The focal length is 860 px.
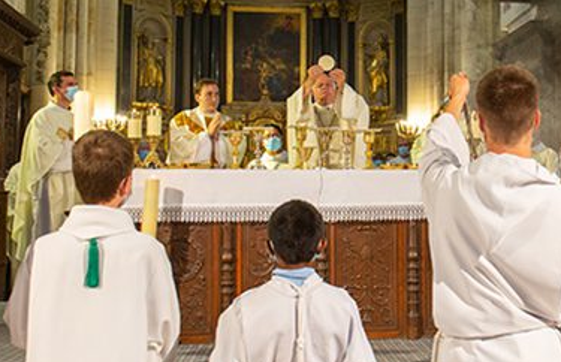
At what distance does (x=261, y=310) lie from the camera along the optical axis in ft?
9.21

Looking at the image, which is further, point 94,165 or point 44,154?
point 44,154

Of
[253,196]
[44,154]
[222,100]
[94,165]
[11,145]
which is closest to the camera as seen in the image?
[94,165]

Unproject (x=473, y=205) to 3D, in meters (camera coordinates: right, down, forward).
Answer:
(0.59, 0.08, 2.57)

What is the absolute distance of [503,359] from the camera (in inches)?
101

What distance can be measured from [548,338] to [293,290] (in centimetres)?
83

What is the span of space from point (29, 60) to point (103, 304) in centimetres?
1083

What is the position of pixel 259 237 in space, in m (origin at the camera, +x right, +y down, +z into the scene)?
(-0.14, 0.39, 6.00)

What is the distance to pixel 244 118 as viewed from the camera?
18.7 metres

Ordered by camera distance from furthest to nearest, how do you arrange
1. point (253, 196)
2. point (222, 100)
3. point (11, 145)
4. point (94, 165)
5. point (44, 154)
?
point (222, 100) → point (11, 145) → point (44, 154) → point (253, 196) → point (94, 165)

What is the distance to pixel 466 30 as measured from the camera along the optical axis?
1509cm

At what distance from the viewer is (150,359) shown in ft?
9.22

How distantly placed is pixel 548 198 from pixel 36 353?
1.63 m

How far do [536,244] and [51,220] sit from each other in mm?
6308

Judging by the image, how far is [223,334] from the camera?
113 inches

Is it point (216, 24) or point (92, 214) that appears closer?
point (92, 214)

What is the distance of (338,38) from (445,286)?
1708cm

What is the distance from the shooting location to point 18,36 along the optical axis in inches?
455

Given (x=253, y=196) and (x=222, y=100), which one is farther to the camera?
(x=222, y=100)

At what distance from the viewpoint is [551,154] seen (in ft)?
28.1

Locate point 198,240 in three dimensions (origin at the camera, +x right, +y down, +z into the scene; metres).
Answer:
(-0.55, 0.41, 6.02)

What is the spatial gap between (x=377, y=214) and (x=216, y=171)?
1138 millimetres

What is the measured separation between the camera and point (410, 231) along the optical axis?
5.92m
